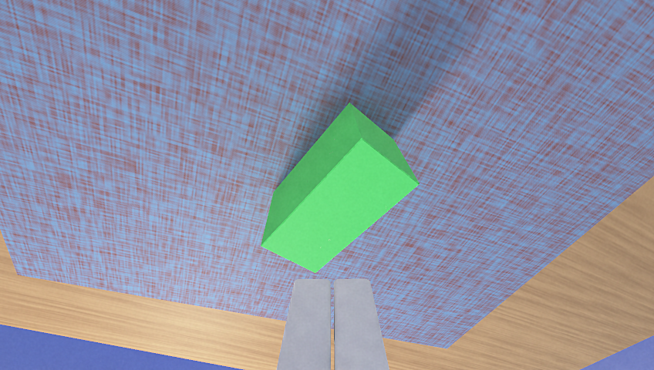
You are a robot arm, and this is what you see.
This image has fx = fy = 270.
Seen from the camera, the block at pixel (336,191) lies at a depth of 140 mm.
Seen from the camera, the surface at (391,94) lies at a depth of 170 mm.
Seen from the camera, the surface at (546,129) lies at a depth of 187 mm.
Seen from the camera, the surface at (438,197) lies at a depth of 216 mm.
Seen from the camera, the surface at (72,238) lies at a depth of 228 mm.
